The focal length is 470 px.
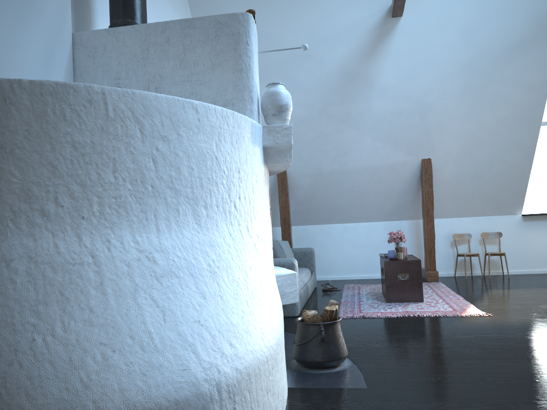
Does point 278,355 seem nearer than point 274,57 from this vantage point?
Yes

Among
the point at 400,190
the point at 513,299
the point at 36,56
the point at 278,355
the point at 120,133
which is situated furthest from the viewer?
the point at 400,190

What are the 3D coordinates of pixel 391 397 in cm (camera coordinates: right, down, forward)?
(65, 105, 259)

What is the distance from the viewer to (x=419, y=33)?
6.01 meters

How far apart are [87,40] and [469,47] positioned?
15.9 ft

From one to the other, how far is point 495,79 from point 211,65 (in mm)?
4780

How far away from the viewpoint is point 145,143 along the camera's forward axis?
2063mm

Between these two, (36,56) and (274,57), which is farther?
(274,57)

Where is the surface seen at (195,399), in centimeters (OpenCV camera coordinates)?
(-27, 68, 166)

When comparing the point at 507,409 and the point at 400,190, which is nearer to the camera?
the point at 507,409

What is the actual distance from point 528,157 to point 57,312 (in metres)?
7.02

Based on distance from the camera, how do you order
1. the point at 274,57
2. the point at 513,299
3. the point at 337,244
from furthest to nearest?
the point at 337,244, the point at 274,57, the point at 513,299

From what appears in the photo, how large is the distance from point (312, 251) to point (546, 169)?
63.2ft

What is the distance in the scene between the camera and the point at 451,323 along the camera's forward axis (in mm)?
4331

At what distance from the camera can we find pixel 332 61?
6.34 metres

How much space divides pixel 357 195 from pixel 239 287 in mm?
5702

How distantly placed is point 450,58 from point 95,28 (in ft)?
14.6

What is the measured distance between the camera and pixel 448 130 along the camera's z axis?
22.3 feet

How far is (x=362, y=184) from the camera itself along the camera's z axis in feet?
24.8

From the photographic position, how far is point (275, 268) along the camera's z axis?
3.53 metres

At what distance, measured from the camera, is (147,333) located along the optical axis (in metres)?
1.73

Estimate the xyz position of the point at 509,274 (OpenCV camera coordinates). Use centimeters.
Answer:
(379, 111, 760)

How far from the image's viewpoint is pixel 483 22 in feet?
19.2
